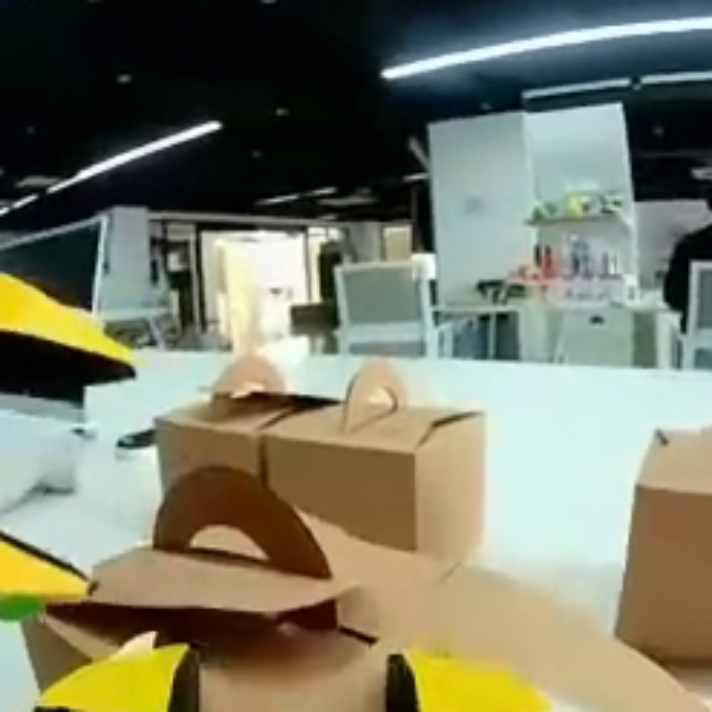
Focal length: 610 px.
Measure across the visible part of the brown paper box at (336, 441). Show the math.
Actual size: about 18.9 cm
Endpoints: (197, 405), (482, 479)
Size in the image = sqrt((482 - 197)^2 + (479 - 405)^2) = 294 px
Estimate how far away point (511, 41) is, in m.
3.326
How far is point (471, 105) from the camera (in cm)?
465.2
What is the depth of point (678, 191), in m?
4.699
